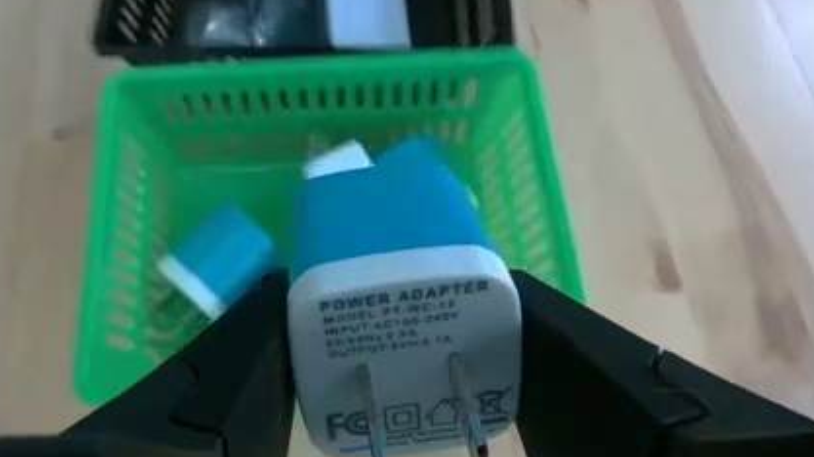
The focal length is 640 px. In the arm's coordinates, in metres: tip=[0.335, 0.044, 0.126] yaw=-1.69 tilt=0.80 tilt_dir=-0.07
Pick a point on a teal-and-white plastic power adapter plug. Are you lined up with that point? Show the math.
Teal-and-white plastic power adapter plug: pixel (391, 305)
Going straight down, the gripper lands at: (414, 306)
Gap right in the picture ≈ -0.003 m
Gap up in the picture ≈ -0.006 m
Picture right, in the arm's axes = (cos(yaw), sin(yaw)) = (cos(-1.69), sin(-1.69)) = (-0.119, -0.993)
Picture up, in the arm's axes = (-sin(yaw), cos(yaw)) = (0.993, -0.119)
Move = gap right × picture right + gap up × picture up = -0.003 × (-0.119, -0.993) + (-0.006) × (0.993, -0.119) = (-0.006, 0.004) m
Goal = tip + move = (0.335, 0.044) + (-0.006, 0.004) = (0.329, 0.048) m
Distance to move = √((-0.006)² + 0.004²) = 0.007 m
Lined up (within 0.02 m)? 0.007 < 0.02, so yes
